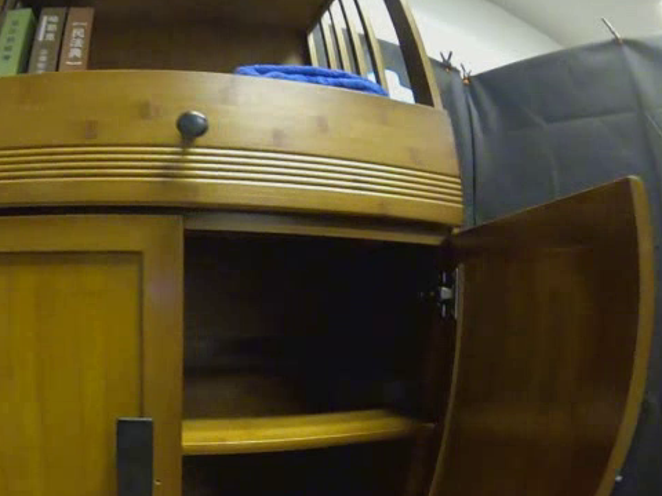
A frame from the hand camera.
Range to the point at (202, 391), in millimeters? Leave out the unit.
510
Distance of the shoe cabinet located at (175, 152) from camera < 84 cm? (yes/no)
Yes.
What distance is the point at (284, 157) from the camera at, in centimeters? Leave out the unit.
39.2
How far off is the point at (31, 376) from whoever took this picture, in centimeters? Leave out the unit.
28.5
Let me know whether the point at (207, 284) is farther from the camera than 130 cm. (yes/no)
No.
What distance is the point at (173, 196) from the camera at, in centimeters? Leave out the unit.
34.7
